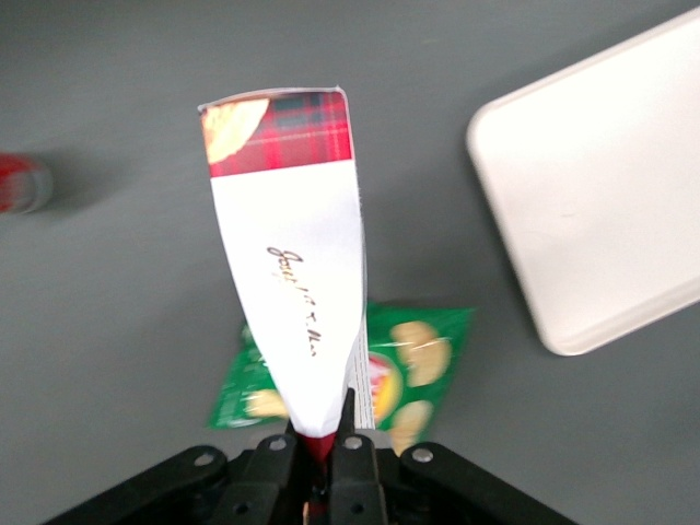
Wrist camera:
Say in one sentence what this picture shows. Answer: A black gripper is holding a white and red packet over a grey surface, with a green crisp bag and a pale tray nearby.
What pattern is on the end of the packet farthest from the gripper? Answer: It has a tartan plaid pattern, mostly red with darker bands.
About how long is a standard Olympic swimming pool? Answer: An Olympic swimming pool is 50 metres long.
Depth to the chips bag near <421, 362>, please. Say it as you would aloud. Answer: Thirty-five centimetres
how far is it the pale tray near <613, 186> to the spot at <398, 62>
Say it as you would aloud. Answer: Twenty-four centimetres
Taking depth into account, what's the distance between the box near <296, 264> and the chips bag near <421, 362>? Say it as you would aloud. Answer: Twenty-five centimetres
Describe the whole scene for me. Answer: A black gripper holds a mostly white packet with cursive writing above a plain grey surface. A green crisp bag lies behind the packet, and a pale tray sits on the right. Part of a blurry red object with a clear-looking end shows at the left edge.
